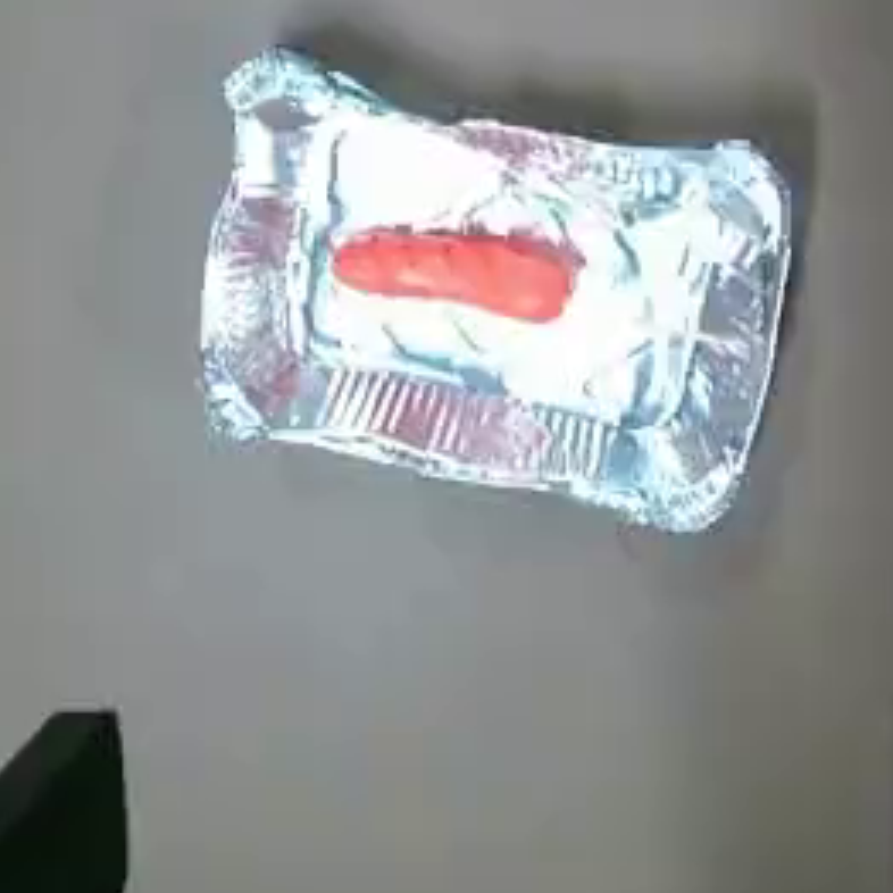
Is the wrinkly aluminum foil pan near (x=622, y=407) small enough across to fit between gripper fingers set to 300 mm?
=> Yes.
To get the wrinkly aluminum foil pan near (x=622, y=407) to the horizontal middle of the wrist-camera image, which way does it need to be moved sideways?
=> Left.
